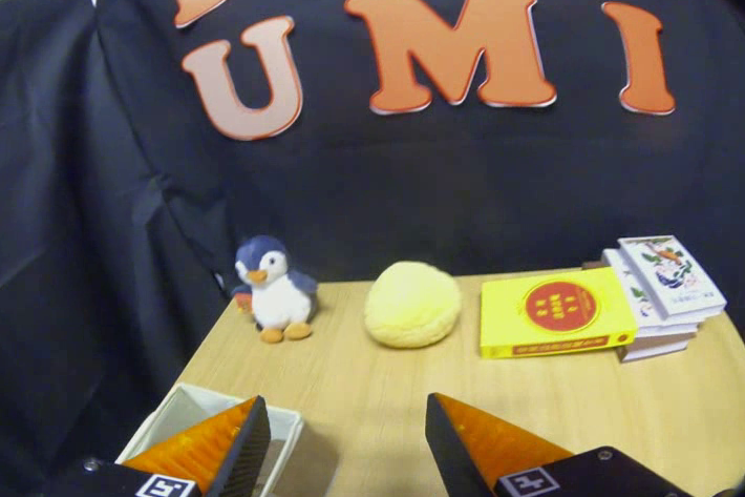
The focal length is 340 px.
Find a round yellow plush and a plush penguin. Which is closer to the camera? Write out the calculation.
Round yellow plush: pixel (412, 303), depth ≈ 53.8 cm
Plush penguin: pixel (276, 289), depth ≈ 64.4 cm
Depths: 53.8 < 64.4
Closer: round yellow plush
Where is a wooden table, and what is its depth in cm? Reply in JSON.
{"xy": [609, 407], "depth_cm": 34.9}
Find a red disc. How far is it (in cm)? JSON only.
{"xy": [554, 313], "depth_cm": 48.3}
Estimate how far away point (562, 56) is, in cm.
42.4
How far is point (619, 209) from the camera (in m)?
0.549
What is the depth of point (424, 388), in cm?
49.4
